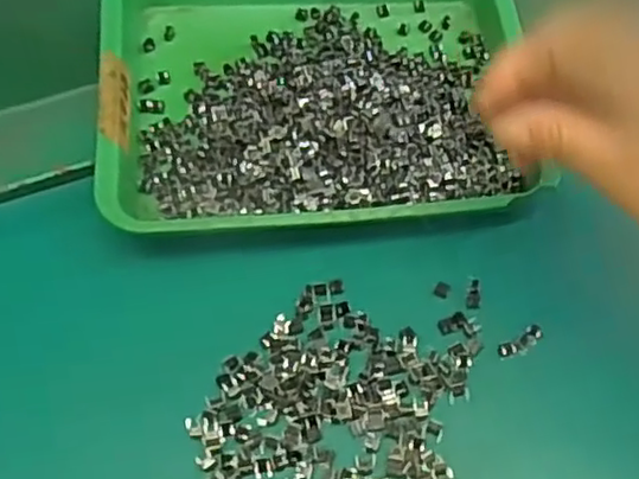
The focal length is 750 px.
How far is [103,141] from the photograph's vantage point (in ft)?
1.192

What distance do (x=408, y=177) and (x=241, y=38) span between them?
13.0 centimetres

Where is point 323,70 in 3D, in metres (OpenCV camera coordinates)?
(0.003, -0.087, 0.403)

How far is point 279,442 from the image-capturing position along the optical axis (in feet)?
0.992

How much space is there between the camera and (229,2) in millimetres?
439

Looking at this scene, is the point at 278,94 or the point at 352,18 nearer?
the point at 278,94

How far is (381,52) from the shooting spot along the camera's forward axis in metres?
0.415

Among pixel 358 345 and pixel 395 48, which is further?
pixel 395 48

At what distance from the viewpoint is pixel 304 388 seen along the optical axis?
316 millimetres

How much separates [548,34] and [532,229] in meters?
0.131

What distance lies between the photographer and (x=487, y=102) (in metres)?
0.280

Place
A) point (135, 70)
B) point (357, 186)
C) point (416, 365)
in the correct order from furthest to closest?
1. point (135, 70)
2. point (357, 186)
3. point (416, 365)

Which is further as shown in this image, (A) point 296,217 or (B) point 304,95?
(B) point 304,95

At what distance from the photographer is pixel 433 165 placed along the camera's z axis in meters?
0.371

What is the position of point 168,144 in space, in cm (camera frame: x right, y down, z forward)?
(-7.3, -4.6, 38.6)

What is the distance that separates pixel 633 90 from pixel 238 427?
196mm

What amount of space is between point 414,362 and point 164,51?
21.9 centimetres

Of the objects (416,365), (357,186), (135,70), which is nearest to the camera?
(416,365)

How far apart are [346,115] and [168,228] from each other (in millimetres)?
104

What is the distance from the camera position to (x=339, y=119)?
0.376m

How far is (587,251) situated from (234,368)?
0.586 feet

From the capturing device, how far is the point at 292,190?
1.172 ft

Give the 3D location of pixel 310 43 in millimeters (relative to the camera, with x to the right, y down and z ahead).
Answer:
(-4, -105, 419)
